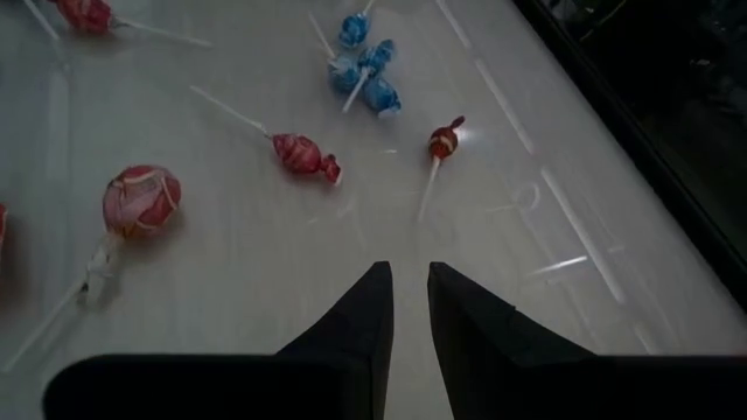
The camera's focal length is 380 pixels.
Q1. The pink lollipop at (144, 191) is where the red lollipop at (445, 139) needs to go. Does it have to move closer to the camera or farther from the camera?
[A] closer
[B] farther
A1. A

Q2. If the red lollipop at (445, 139) were picked up and set down at the pink lollipop at (144, 191), which way would it have moved across the image: left or right?
[A] right
[B] left
A2. B

Q3. Could you work out how the red lollipop at (445, 139) must move to reach the small red candy at (297, 151), in terms of the camera's left/right, up/down and forward/back?
[A] left 8.8 cm / down 1.5 cm / back 4.8 cm
[B] right 8.8 cm / down 1.5 cm / back 4.8 cm
A3. A

